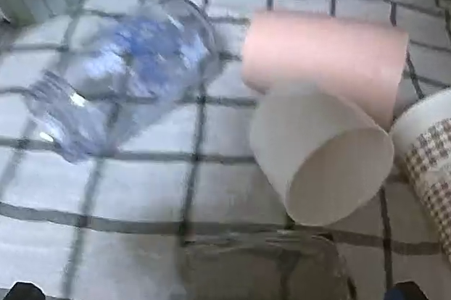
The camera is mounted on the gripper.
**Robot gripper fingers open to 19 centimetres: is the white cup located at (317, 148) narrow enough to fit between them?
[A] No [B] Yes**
[B]

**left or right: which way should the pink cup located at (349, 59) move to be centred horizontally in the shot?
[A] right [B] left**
[B]

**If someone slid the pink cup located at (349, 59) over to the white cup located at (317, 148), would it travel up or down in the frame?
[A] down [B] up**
[A]

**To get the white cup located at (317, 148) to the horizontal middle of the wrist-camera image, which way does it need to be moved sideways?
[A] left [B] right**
[A]

